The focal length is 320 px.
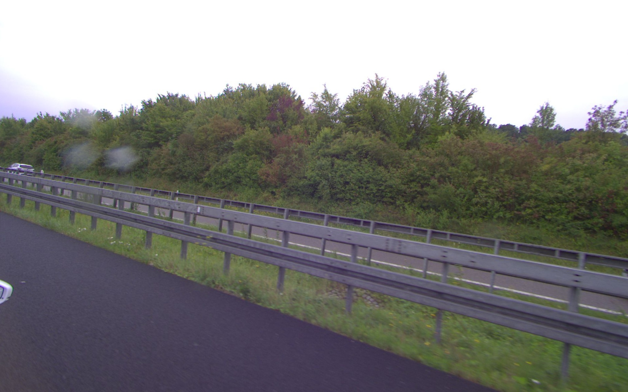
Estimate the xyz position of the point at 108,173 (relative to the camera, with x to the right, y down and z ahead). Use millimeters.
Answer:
(-27315, -3982, 42506)

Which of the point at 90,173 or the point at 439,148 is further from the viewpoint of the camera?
the point at 90,173

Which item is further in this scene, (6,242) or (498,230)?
(498,230)

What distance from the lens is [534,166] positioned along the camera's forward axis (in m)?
18.6

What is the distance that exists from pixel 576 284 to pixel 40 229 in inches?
426

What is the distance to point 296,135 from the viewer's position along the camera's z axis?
27945 millimetres

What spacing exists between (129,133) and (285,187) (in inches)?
1198

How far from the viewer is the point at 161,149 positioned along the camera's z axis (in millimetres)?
39215

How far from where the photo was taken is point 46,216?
31.3 ft

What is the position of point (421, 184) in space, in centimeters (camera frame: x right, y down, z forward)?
(693, -129, 2116)

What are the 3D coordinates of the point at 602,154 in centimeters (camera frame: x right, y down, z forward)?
(1636, -278, 1837)

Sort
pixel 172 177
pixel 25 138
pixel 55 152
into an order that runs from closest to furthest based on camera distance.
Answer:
pixel 172 177 < pixel 55 152 < pixel 25 138

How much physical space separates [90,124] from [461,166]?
58.6 meters

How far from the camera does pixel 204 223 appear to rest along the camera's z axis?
1218 cm

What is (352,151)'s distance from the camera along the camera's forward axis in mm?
23808

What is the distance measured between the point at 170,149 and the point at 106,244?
2936 centimetres

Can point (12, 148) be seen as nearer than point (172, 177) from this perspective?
No

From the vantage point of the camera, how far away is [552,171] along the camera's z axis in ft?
62.3

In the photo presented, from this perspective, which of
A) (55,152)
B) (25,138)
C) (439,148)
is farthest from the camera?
(25,138)

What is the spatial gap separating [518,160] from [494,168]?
5.38ft

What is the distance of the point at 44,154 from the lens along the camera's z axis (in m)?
52.9

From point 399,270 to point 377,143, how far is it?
16565mm

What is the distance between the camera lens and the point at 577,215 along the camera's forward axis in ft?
55.8
